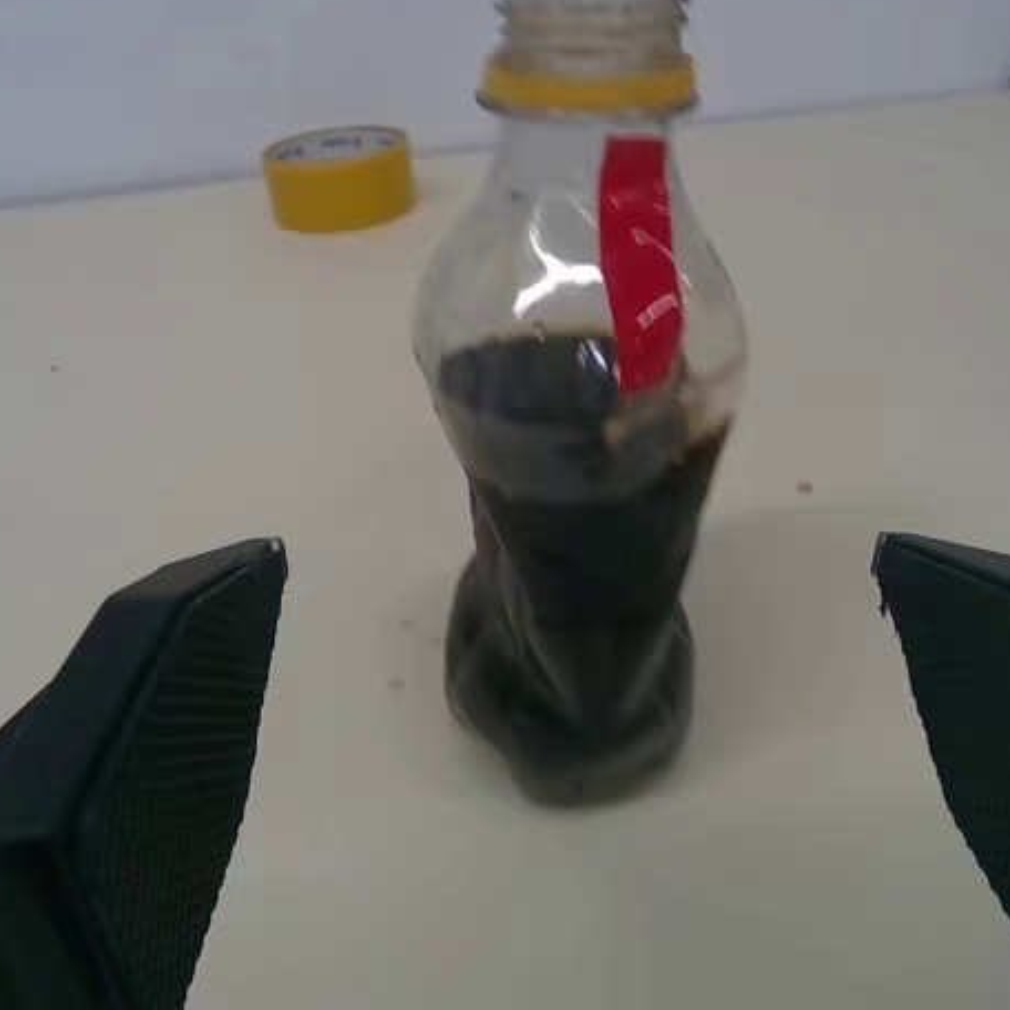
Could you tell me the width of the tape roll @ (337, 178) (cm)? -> 8.5
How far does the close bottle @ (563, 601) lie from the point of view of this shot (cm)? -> 15.9
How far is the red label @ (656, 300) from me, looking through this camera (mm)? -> 135
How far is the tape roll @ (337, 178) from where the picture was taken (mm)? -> 503
